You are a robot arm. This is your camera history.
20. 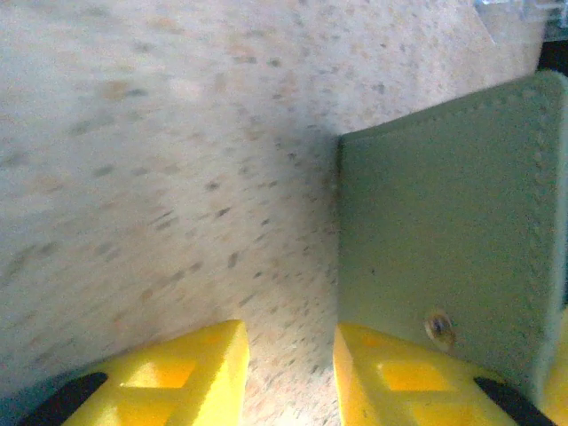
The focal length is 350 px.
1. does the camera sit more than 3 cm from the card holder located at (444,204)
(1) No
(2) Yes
(2)
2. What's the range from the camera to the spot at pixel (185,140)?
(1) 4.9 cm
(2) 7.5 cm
(2)
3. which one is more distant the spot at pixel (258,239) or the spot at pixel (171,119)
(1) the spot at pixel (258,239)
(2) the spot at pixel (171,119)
(1)
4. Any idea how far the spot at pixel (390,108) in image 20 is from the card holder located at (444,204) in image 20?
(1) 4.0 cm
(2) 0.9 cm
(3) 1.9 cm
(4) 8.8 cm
(4)
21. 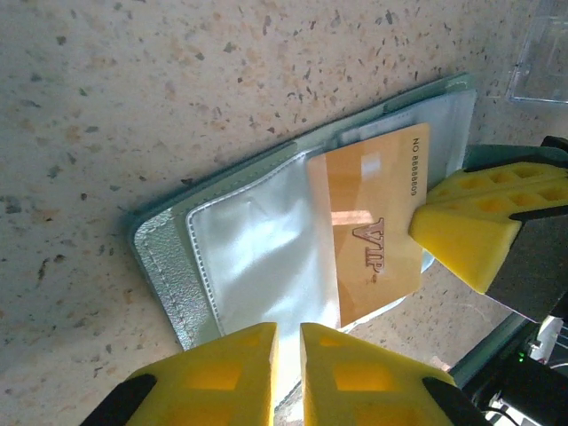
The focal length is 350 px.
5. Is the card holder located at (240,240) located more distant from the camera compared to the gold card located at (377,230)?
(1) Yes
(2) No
(2)
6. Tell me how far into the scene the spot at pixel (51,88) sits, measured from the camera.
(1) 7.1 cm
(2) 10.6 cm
(1)
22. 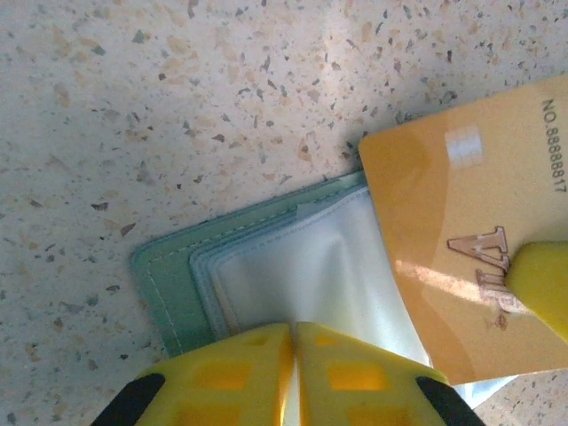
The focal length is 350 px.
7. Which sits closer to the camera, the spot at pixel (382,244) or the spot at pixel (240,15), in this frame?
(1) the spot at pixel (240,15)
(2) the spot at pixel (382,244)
(1)
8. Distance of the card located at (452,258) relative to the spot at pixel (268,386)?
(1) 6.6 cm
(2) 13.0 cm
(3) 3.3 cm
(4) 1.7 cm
(1)
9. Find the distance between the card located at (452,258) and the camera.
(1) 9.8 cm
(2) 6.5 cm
(1)
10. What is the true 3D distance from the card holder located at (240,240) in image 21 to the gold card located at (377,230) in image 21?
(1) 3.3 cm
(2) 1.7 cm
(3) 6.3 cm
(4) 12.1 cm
(3)
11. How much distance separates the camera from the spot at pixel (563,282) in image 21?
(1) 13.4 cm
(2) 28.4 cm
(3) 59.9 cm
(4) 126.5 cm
(1)
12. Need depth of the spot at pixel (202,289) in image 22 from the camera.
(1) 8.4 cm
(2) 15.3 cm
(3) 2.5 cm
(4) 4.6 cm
(1)
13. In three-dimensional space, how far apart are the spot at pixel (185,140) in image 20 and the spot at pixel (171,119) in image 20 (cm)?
0.5 cm
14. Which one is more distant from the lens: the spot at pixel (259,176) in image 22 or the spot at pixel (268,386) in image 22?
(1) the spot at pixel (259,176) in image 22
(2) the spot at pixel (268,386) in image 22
(1)
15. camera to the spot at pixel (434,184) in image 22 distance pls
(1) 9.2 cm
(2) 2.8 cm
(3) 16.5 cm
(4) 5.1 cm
(1)
